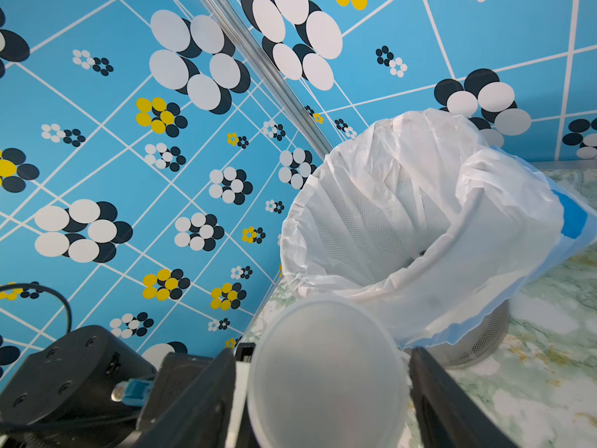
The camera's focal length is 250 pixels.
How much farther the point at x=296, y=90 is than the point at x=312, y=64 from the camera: 10.4 cm.
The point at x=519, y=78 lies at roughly 37.4 cm from the camera.
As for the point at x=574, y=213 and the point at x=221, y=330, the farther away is the point at x=221, y=330.
